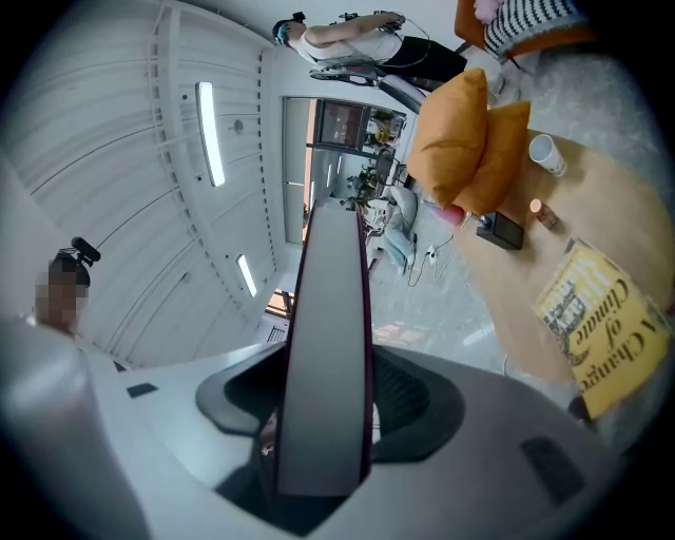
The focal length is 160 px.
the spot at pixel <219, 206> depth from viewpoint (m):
2.10
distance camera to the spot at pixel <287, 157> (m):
2.90
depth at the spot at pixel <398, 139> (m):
2.21
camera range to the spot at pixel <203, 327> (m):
2.23
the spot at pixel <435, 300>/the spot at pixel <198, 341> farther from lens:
spot at pixel <198, 341>
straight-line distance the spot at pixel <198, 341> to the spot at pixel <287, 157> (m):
3.94
